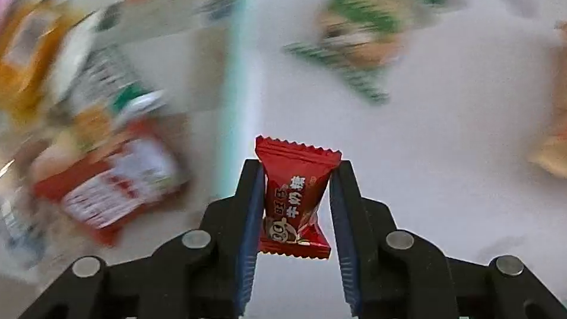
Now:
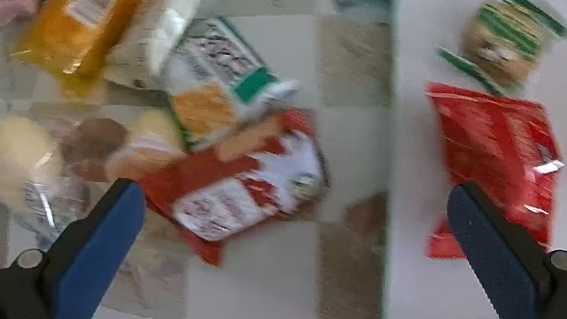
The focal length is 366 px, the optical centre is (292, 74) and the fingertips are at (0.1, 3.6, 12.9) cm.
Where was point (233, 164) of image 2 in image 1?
[97, 165]
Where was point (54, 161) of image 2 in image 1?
[8, 177]
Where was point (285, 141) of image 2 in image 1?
[134, 144]
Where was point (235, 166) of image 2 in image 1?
[99, 167]
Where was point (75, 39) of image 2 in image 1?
[12, 82]
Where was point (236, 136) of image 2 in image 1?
[108, 143]
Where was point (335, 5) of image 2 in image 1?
[210, 17]
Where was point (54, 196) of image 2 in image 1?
[10, 204]
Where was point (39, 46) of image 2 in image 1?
out of view
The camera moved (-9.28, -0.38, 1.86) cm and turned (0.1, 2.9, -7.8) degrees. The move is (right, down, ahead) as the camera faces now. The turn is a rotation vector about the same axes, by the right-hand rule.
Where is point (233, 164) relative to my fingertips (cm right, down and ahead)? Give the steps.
Same point in image 1: (97, 165)
Lens distortion: too large to triangulate
Depth ≈ 14.6 cm
Right of the camera = (x - centre x) · depth / focal length = (233 - 292) · 14.6 / 366 = -2.4 cm
Down from the camera = (y - centre y) · depth / focal length = (164 - 74) · 14.6 / 366 = 3.6 cm
Offset = (right, down, depth) - fingertips = (-2.4, 3.6, 14.6) - (0.1, 3.6, 12.9) = (-2.5, 0.0, 1.7) cm
Would the fingertips close on that exact spot? no
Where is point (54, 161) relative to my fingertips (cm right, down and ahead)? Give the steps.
Same point in image 1: (8, 177)
Lens distortion: too large to triangulate
Depth ≈ 17.3 cm
Right of the camera ≈ -13.7 cm
Down from the camera ≈ 5.0 cm
Offset = (right, down, depth) - fingertips = (-13.7, 5.0, 17.3) - (0.1, 3.6, 12.9) = (-13.8, 1.4, 4.4) cm
Would the fingertips close on that exact spot? no
